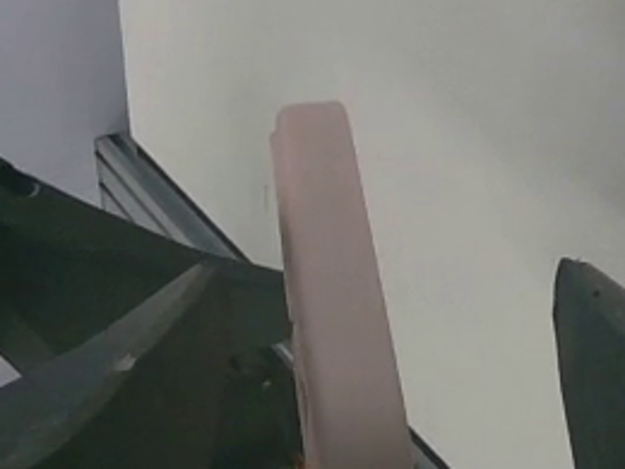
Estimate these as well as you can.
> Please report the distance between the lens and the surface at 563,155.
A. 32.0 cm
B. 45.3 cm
A
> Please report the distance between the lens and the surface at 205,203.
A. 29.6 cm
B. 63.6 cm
B
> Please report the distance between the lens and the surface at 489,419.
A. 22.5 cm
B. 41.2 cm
B
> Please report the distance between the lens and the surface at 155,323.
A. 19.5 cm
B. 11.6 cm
B
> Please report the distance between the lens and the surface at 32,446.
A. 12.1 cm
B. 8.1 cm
B
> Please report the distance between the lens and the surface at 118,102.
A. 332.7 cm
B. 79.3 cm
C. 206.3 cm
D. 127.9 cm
B
